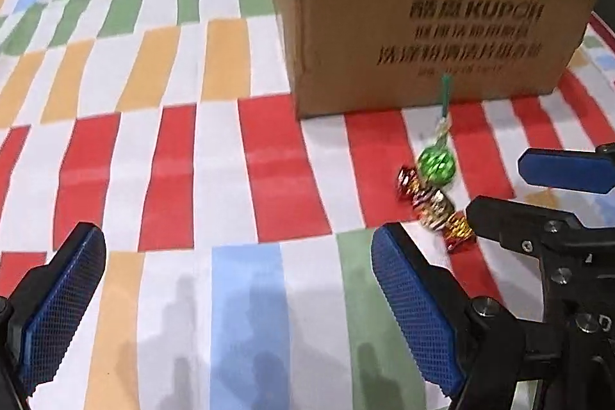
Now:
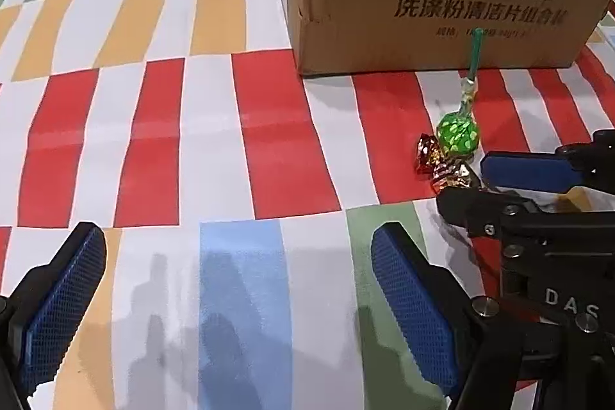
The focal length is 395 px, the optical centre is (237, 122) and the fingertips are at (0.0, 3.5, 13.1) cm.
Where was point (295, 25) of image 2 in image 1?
[292, 73]
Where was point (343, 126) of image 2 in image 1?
[334, 161]
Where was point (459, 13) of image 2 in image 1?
[436, 56]
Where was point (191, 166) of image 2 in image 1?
[204, 199]
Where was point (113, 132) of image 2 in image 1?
[135, 170]
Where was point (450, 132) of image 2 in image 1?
[428, 163]
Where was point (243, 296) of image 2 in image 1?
[249, 309]
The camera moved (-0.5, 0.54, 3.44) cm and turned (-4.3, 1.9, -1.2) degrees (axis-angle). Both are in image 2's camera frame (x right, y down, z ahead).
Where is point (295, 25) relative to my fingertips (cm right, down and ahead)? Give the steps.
Match in image 1: (292, 73)
Lens distortion: too large to triangulate
Estimated depth ≈ 22.0 cm
Right of the camera ≈ 3.3 cm
Down from the camera ≈ -5.6 cm
From the fingertips = (right, down, depth) - fingertips = (3.3, -5.6, 22.0) - (0.0, 3.5, 13.1) = (3.3, -9.1, 8.9) cm
Between the fingers? no
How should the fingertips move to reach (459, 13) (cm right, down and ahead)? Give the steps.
Match in image 1: (436, 56)
Lens distortion: too large to triangulate
Estimated depth ≈ 19.1 cm
Right of the camera ≈ 12.5 cm
Down from the camera ≈ -6.1 cm
From the fingertips = (right, down, depth) - fingertips = (12.5, -6.1, 19.1) - (0.0, 3.5, 13.1) = (12.5, -9.6, 6.0) cm
Between the fingers? no
